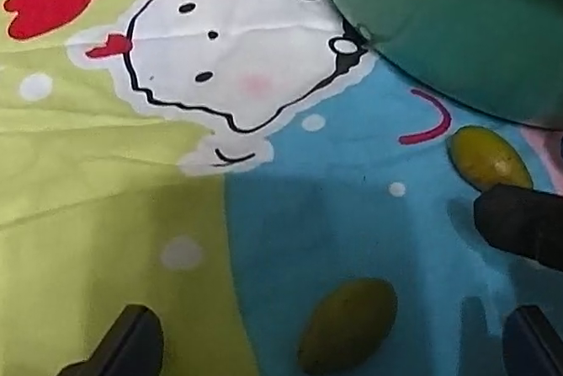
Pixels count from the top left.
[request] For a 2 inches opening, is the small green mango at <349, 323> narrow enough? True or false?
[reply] True.
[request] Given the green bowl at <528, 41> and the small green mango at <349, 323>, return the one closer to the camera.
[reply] The small green mango.
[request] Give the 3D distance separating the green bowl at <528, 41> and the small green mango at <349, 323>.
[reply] 4.1 inches.
